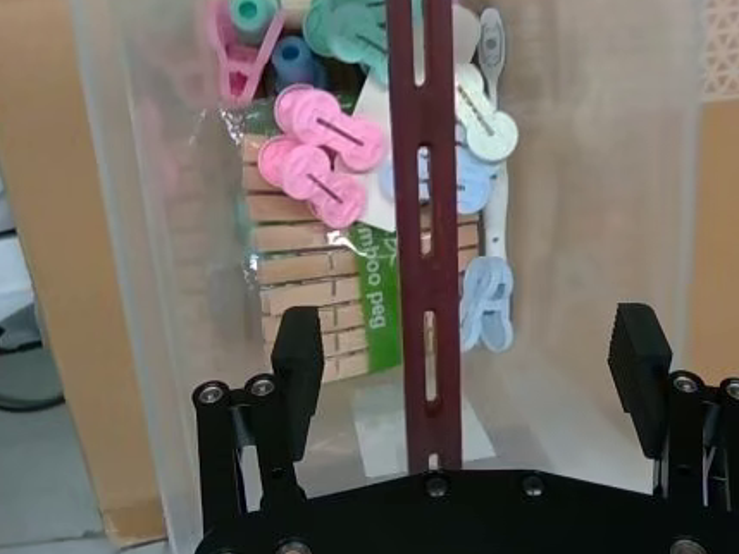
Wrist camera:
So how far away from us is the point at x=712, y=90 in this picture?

The camera is 14.8 in from the point at x=712, y=90.

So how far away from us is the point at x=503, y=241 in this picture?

The camera is 14.6 in from the point at x=503, y=241.

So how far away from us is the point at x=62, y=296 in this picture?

The camera is 15.0 in from the point at x=62, y=296.

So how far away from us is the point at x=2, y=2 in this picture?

The camera is 13.2 in from the point at x=2, y=2.

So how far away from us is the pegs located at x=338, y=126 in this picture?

The camera is 12.1 in from the pegs located at x=338, y=126.

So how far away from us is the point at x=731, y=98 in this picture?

The camera is 14.9 in from the point at x=731, y=98.

